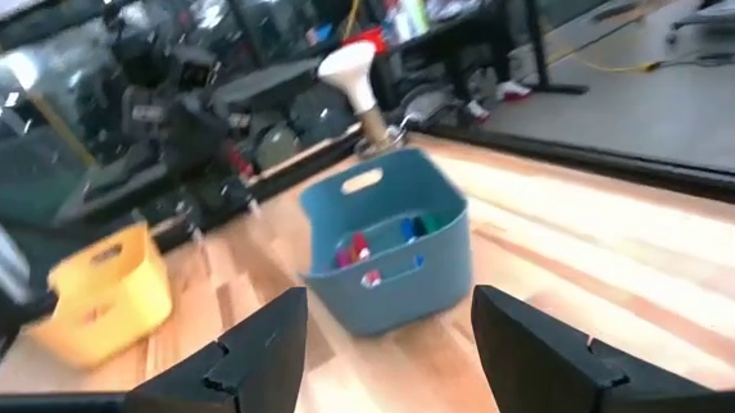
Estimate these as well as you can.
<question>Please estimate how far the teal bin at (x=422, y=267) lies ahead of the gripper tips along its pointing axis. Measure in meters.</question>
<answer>Something like 0.183m.</answer>
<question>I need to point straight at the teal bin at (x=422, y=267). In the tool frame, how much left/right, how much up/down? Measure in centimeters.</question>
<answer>Go 3.9cm to the right and 7.8cm down.</answer>
